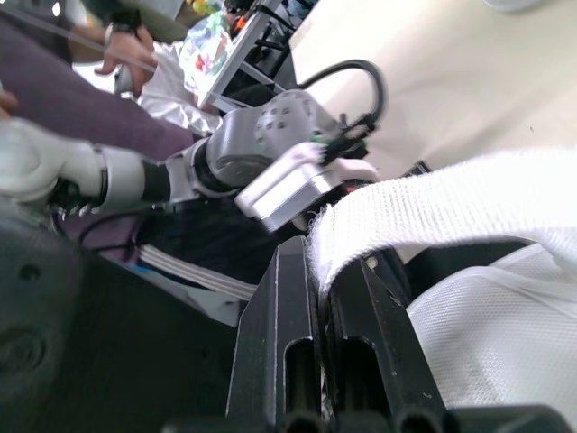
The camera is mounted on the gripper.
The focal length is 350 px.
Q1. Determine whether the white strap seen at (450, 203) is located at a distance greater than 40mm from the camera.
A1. yes

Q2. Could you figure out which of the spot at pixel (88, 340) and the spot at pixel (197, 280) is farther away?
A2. The spot at pixel (197, 280), I'd say.

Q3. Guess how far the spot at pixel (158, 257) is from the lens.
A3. Close to 713mm.

